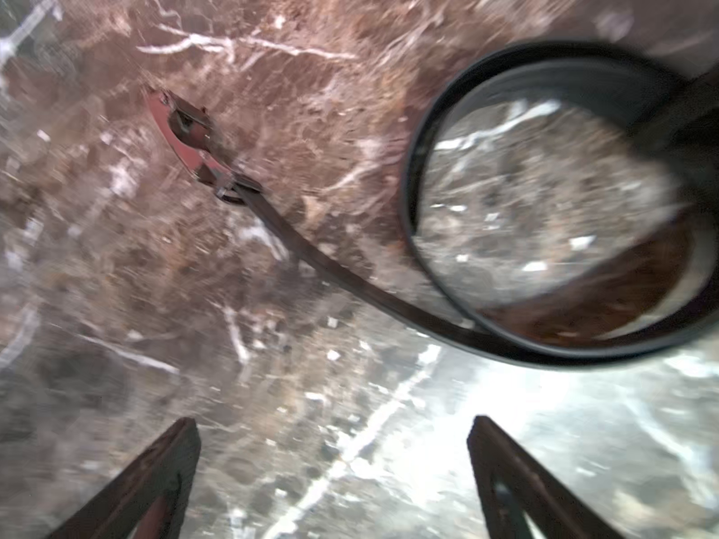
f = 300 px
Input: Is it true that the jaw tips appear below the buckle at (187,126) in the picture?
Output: Yes.
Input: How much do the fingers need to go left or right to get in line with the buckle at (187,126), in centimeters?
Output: 10.4 centimeters to the left.
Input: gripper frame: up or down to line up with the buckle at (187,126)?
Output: It's up.
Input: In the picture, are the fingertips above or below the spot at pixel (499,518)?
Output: In the picture, the fingertips are above the spot at pixel (499,518).
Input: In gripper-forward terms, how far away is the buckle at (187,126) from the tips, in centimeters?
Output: The buckle at (187,126) is 17.4 centimeters ahead.
